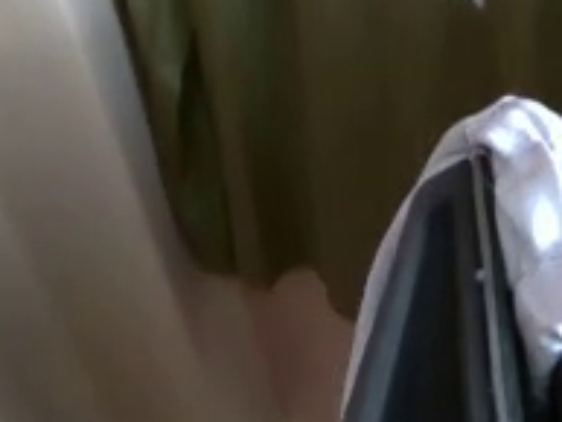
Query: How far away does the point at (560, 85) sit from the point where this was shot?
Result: 55.4 centimetres
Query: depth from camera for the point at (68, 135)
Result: 71.0 centimetres
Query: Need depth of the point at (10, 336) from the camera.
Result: 78.8 centimetres
